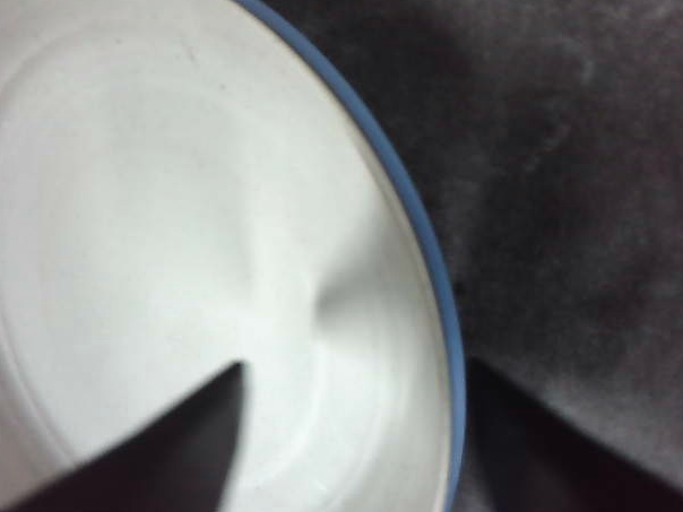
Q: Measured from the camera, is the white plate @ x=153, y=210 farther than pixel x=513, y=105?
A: Yes.
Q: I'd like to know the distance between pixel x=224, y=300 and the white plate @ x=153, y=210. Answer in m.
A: 0.034 m.
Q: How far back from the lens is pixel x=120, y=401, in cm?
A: 18.2 cm.
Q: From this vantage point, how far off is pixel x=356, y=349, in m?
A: 0.139 m.
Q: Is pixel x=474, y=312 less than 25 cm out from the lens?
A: Yes.
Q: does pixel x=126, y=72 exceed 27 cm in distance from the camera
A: No.
